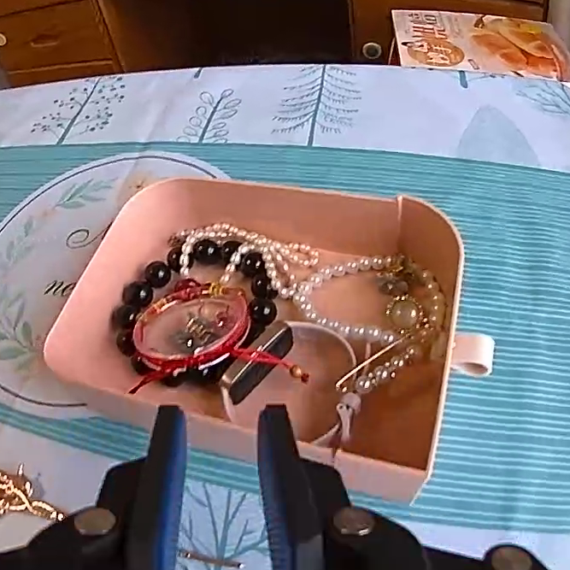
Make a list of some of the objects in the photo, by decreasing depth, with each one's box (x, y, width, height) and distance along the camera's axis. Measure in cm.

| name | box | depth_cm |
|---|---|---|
| pearl necklace | [177, 223, 142, 76] | 28.6 |
| red string bracelet | [128, 278, 181, 116] | 26.7 |
| pearl necklace | [292, 256, 153, 138] | 24.4 |
| pink plastic tray | [44, 179, 448, 322] | 21.1 |

